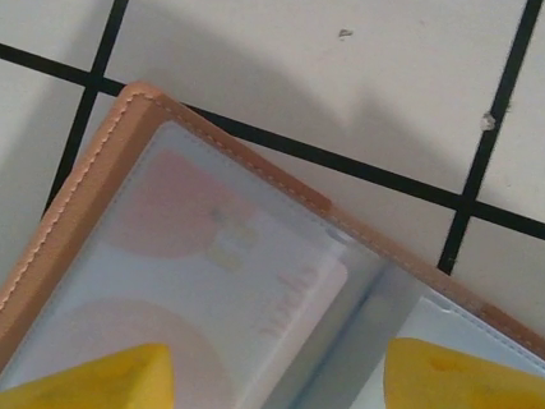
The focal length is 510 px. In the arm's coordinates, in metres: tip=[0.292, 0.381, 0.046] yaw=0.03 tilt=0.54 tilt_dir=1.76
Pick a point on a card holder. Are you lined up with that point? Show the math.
Card holder: pixel (215, 280)
Spot straight below the gripper: (287, 330)
Offset right in the picture ≈ -0.019 m
Offset up in the picture ≈ 0.013 m
Picture right, in the arm's axes = (cos(yaw), sin(yaw)) = (cos(0.03), sin(0.03)) = (1.000, 0.030)
Picture up, in the arm's axes = (-sin(yaw), cos(yaw)) = (-0.030, 1.000)
Move = offset right · picture right + offset up · picture up = -0.019 · (1.000, 0.030) + 0.013 · (-0.030, 1.000) = (-0.019, 0.012) m
Target = tip + move = (0.292, 0.381) + (-0.019, 0.012) = (0.273, 0.393) m
Distance to move = √((-0.019)² + 0.012²) = 0.022 m
Lined up (within 0.02 m)? 0.022 ≥ 0.02, so no
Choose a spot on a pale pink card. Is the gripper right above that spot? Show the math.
Pale pink card: pixel (240, 254)
Spot straight below the gripper: (287, 330)
Offset right in the picture ≈ -0.011 m
Offset up in the picture ≈ 0.019 m
Picture right, in the arm's axes = (cos(yaw), sin(yaw)) = (cos(0.03), sin(0.03)) = (1.000, 0.030)
Picture up, in the arm's axes = (-sin(yaw), cos(yaw)) = (-0.030, 1.000)
Move = offset right · picture right + offset up · picture up = -0.011 · (1.000, 0.030) + 0.019 · (-0.030, 1.000) = (-0.012, 0.019) m
Target = tip + move = (0.292, 0.381) + (-0.012, 0.019) = (0.280, 0.400) m
Distance to move = √((-0.012)² + 0.019²) = 0.022 m
Lined up (within 0.02 m)? 0.022 ≥ 0.02, so no
